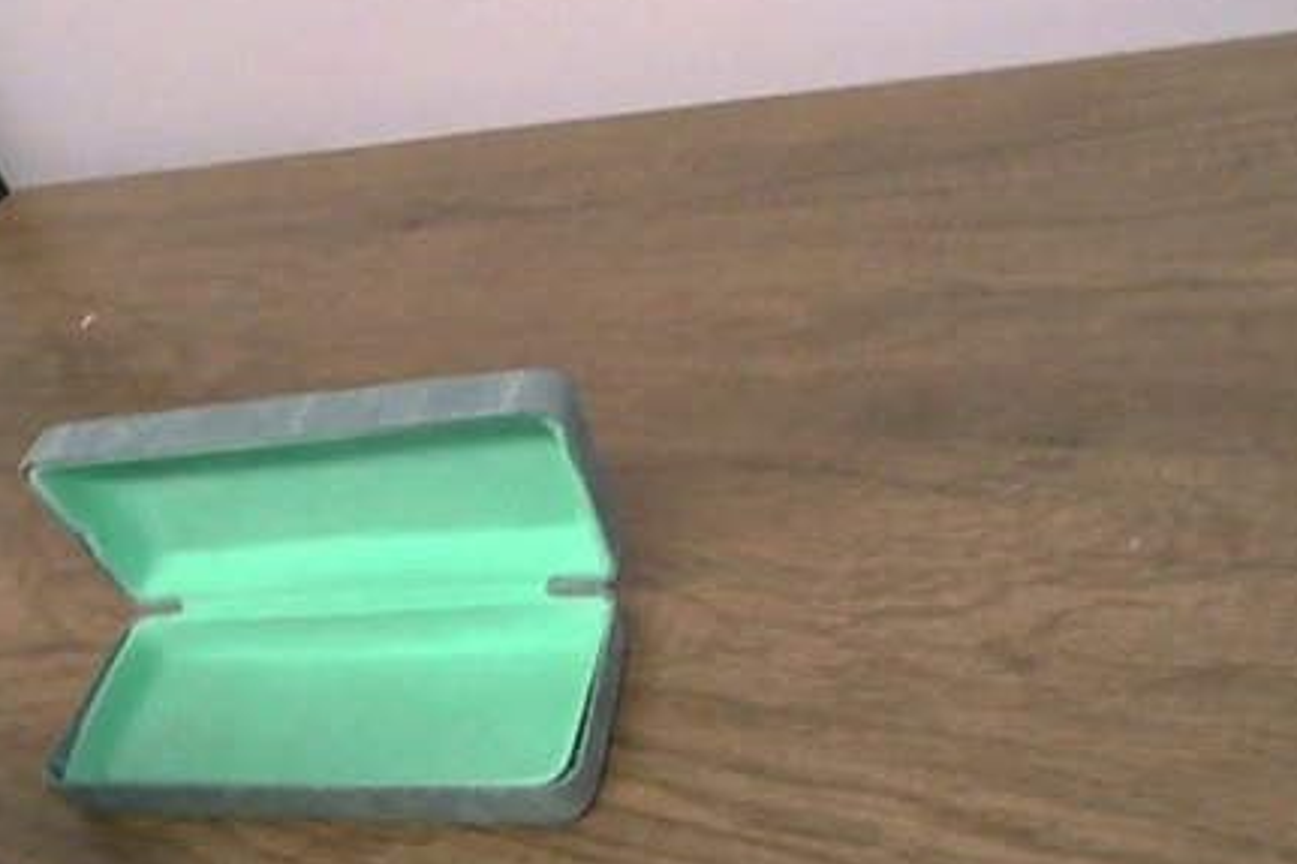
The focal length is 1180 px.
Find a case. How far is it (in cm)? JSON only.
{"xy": [368, 573], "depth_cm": 34.4}
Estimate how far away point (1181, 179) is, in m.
0.40
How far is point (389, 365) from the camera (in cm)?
47.2
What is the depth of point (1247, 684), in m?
0.26
